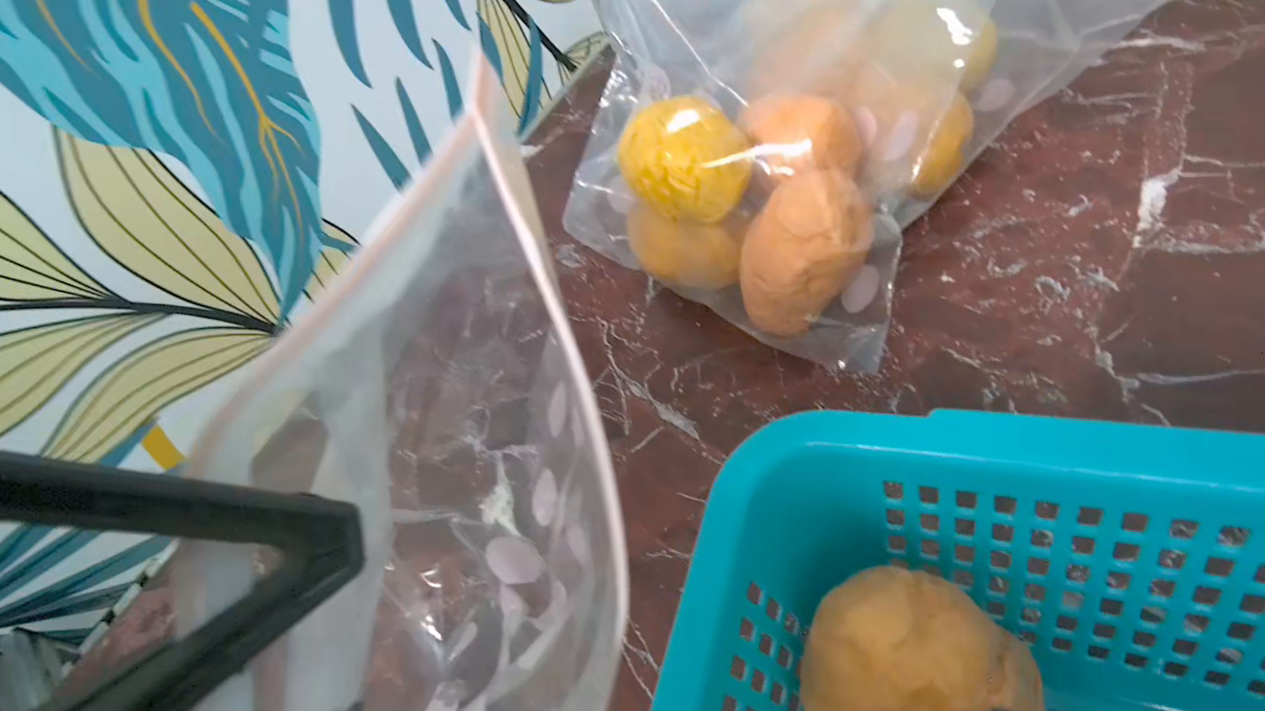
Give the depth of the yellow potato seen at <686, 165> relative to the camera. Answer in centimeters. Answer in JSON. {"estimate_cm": 31.3}
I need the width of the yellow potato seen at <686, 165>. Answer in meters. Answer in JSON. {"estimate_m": 0.069}
